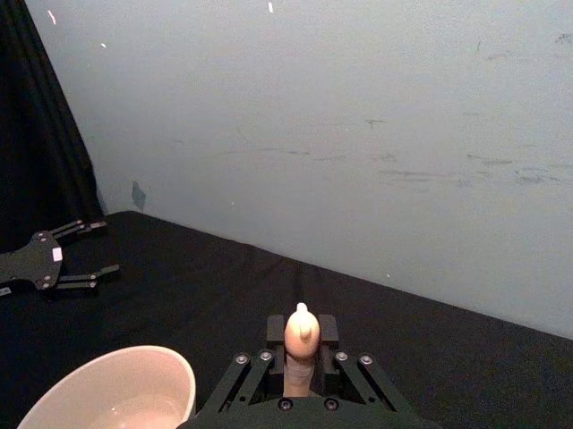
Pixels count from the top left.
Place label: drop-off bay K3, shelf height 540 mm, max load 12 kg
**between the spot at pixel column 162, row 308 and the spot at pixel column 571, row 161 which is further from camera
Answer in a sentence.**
In this photo, of the spot at pixel column 162, row 308 and the spot at pixel column 571, row 161, the more distant one is the spot at pixel column 162, row 308.

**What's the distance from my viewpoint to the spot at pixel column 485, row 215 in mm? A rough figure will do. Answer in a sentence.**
The spot at pixel column 485, row 215 has a depth from the camera of 366 millimetres.

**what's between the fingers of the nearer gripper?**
a pinkish-tan piece with a rounded, knobbed end

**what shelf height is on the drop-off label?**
540 mm

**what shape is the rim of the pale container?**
round

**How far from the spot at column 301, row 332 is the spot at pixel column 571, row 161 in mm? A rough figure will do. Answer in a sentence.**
distance from the spot at pixel column 571, row 161 to the spot at column 301, row 332 is roughly 306 millimetres

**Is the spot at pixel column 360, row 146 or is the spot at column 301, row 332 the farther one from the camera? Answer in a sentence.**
For the spot at pixel column 360, row 146 versus the spot at column 301, row 332, the deeper object is the spot at pixel column 360, row 146.

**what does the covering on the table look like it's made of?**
fabric

